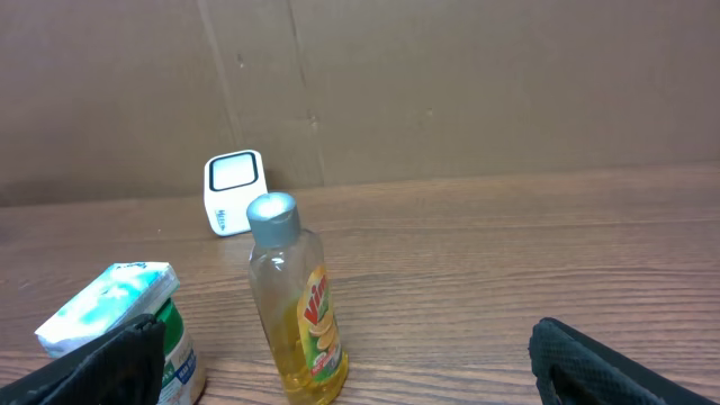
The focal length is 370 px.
> Is the hand placed to the left of the green lid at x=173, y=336?
Options: Yes | No
No
> Which 3D move takes the green lid at x=173, y=336 to the teal-and-white Kleenex tissue pack at x=131, y=290, stated as camera left/right, up/down and forward/back distances?
Options: 2.1 centimetres left, then 3.8 centimetres down, then 1.6 centimetres back | 2.1 centimetres right, then 3.8 centimetres down, then 1.6 centimetres back | 2.1 centimetres left, then 3.8 centimetres up, then 1.6 centimetres back | 2.1 centimetres right, then 3.8 centimetres up, then 1.6 centimetres back
2.1 centimetres left, then 3.8 centimetres up, then 1.6 centimetres back
